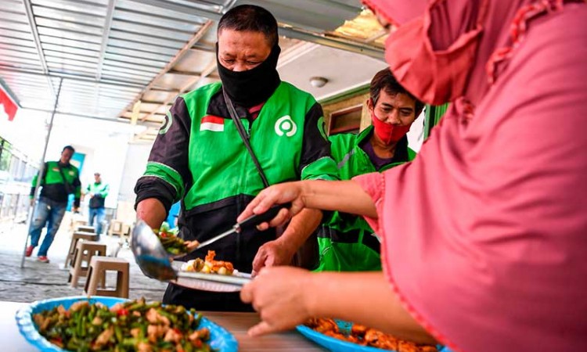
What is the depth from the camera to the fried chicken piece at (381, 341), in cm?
140.8
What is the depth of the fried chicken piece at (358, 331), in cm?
151.4
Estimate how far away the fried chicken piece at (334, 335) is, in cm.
139.1
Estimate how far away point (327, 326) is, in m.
1.48
